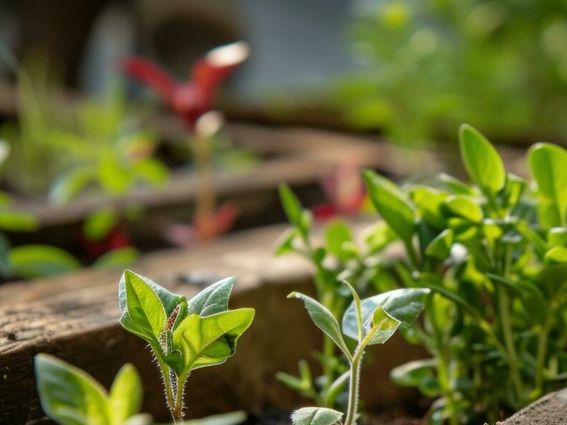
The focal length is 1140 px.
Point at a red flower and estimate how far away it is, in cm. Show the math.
Position in the image: (195, 83)
Edge pixels: (132, 78), (246, 57)
Apparent size = sqrt((246 - 132)^2 + (78 - 57)^2) = 116 px
Physical size ≈ 5.9 cm
Distance = focal length * physical size / apparent size = 1140 * 5.9 / 116 = 58.0 cm
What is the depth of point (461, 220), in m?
0.377
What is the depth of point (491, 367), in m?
0.430
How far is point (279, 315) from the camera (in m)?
0.473
